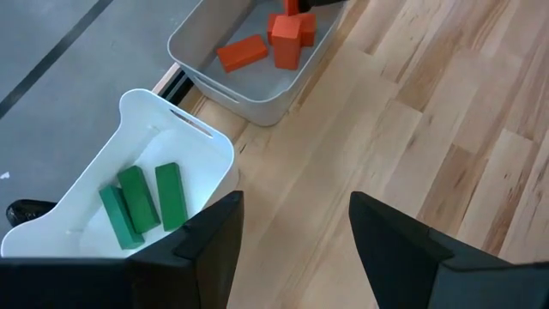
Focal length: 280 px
**Question:** Placing a thin print of this photo face up on a lightbox and looking down, which side would the white tray at (160, 136) appear on: left or right?
(A) left
(B) right
**Answer:** A

**Question:** To look directly at the white tray at (160, 136), should a person sharing the camera's viewpoint turn left or right?
(A) right
(B) left
**Answer:** B

**Question:** Which way should the gripper move sideways to bump into the salmon block at (244, 51), right or left, from the camera's view?
(A) left
(B) right
**Answer:** A

